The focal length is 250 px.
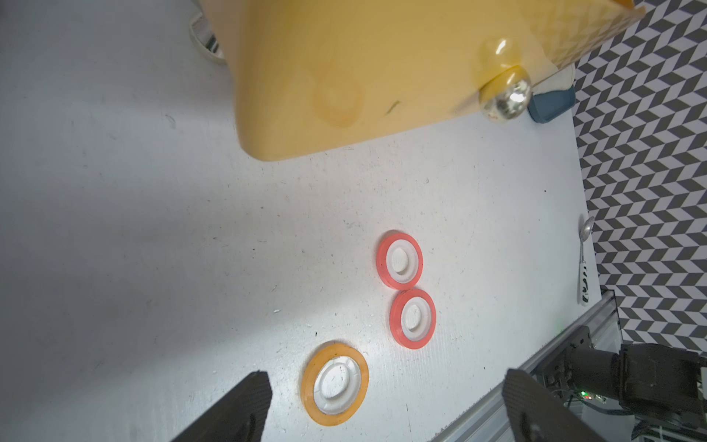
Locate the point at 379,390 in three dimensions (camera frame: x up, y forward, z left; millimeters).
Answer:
(-136, 226, -10)

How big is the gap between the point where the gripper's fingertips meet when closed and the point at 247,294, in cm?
11.6

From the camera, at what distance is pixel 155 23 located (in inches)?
6.20

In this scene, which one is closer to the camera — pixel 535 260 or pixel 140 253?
pixel 140 253

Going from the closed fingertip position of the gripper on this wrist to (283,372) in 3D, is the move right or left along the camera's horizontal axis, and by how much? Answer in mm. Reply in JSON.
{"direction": "left", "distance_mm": 62}

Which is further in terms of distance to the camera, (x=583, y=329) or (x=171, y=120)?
(x=583, y=329)

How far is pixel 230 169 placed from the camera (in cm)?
17.4

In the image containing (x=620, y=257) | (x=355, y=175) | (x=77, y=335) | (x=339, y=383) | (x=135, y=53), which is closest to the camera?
(x=77, y=335)

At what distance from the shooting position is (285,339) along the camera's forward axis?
18.6 centimetres

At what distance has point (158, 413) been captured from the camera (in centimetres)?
14.3

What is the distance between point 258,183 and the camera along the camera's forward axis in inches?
7.27

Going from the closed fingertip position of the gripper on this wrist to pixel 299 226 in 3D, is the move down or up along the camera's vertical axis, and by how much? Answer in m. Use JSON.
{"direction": "up", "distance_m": 0.054}

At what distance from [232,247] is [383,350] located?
156mm

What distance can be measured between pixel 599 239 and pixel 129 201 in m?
0.850

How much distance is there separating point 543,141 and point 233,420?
1.939ft

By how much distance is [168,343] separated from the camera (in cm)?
14.8

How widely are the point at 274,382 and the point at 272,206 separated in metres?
0.120

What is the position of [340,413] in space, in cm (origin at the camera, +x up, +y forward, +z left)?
(-13.9, 20.2, 2.2)

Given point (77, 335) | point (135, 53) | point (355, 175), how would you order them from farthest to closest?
1. point (355, 175)
2. point (135, 53)
3. point (77, 335)

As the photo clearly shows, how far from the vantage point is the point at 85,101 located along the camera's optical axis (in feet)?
0.450

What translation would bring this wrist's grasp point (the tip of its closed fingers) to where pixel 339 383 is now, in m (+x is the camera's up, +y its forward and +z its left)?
(-0.067, 0.110, 0.024)

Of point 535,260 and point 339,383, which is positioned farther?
point 535,260

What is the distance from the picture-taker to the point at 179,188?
0.157 meters

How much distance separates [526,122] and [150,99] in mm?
532

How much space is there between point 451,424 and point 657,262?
618mm

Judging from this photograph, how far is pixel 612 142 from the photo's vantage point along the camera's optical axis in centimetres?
56.7

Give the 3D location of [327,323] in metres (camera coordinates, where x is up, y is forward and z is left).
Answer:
(-0.072, 0.205, 0.033)
